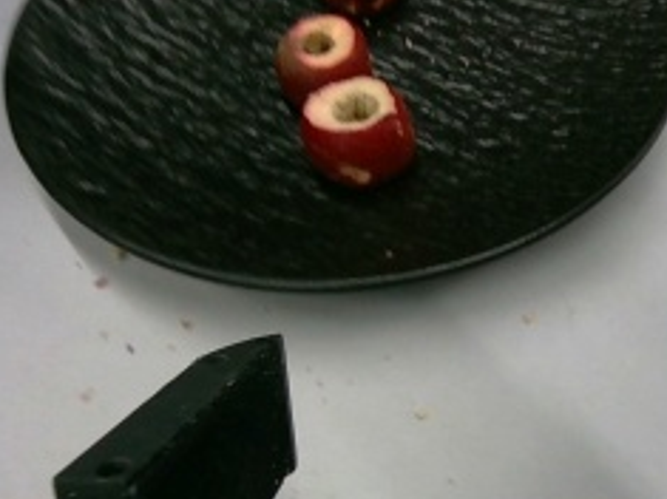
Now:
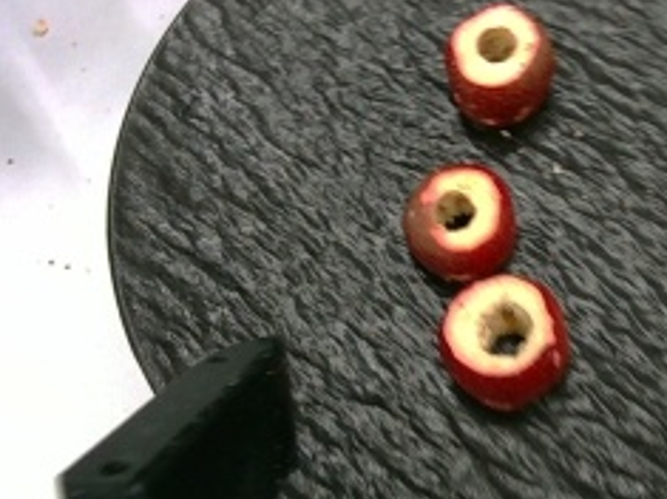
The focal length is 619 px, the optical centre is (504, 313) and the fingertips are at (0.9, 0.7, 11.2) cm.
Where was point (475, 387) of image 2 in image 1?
[329, 149]
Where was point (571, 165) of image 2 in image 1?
[421, 41]
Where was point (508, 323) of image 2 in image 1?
[357, 108]
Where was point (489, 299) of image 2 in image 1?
[342, 90]
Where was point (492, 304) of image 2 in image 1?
[344, 94]
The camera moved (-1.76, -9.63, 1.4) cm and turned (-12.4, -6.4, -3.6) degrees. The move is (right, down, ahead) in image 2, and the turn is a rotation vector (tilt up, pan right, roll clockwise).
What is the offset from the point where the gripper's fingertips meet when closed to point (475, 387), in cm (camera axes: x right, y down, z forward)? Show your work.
In image 1: (329, 149)
Lens distortion: small
With the camera's turn undone = (329, 149) rotated by (12.4, 6.4, 3.6) degrees = (406, -9)
Parallax in y = -9 - 387 = -396 px
Pixels from centre = -9 - 313 = -322 px
Depth = (focal length * move down - pixels from centre * move ahead) / parallax = (619 * (-9.63) - (-322) * 1.4) / (-396) = (-5960.97 - (-450.8)) / (-396) = -5510.17 / (-396) = 13.9 cm
Right of the camera = (x - centre x) * depth / focal length = (475 - 504) * 13.9 / 619 = -0.7 cm
Down from the camera = (y - centre y) * depth / focal length = (387 - 313) * 13.9 / 619 = 1.7 cm
Offset = (right, down, depth) - fingertips = (-0.7, 1.7, 13.9) - (0.9, 0.7, 11.2) = (-1.6, 1.0, 2.7) cm
If I closed now, would that point be between the fingertips? no
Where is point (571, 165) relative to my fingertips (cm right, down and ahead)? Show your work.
In image 1: (421, 41)
Lens distortion: small
With the camera's turn undone = (421, 41) rotated by (12.4, 6.4, 3.6) degrees = (508, -139)
Parallax in y = -139 - 165 = -304 px
Pixels from centre = -139 - 313 = -452 px
Depth = (focal length * move down - pixels from centre * move ahead) / parallax = (619 * (-9.63) - (-452) * 1.4) / (-304) = (-5960.97 - (-632.8)) / (-304) = -5328.17 / (-304) = 17.5 cm
Right of the camera = (x - centre x) * depth / focal length = (571 - 504) * 17.5 / 619 = 1.9 cm
Down from the camera = (y - centre y) * depth / focal length = (165 - 313) * 17.5 / 619 = -4.2 cm
Offset = (right, down, depth) - fingertips = (1.9, -4.2, 17.5) - (0.9, 0.7, 11.2) = (1.0, -4.9, 6.3) cm
If I closed now, would that point be between the fingertips? no
